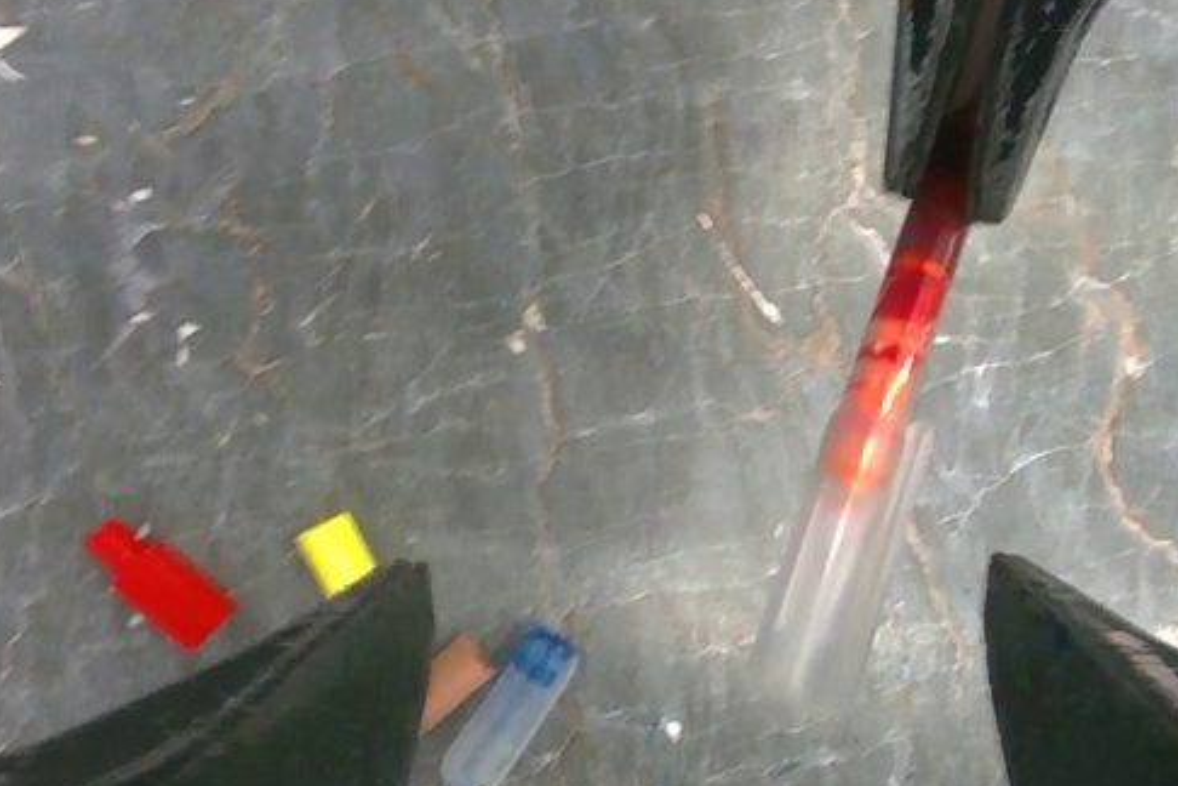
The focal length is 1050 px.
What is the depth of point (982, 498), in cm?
28.6
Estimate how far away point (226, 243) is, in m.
0.239
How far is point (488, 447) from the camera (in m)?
0.256
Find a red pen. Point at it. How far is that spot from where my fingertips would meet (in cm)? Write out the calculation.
Where the fingertips would meet: pixel (705, 583), depth ~ 14.9 cm
Red pen: pixel (163, 583), depth ~ 23.2 cm
Forward = object depth - fingertip depth = 23.2 - 14.9 = 8.3 cm
Right of the fingertips ~ -12.2 cm
Down from the fingertips ~ 1.1 cm
Straight-line distance = sqrt(forward**2 + right**2 + down**2) = sqrt(8.3**2 + (-12.2)**2 + 1.1**2) = 14.8 cm
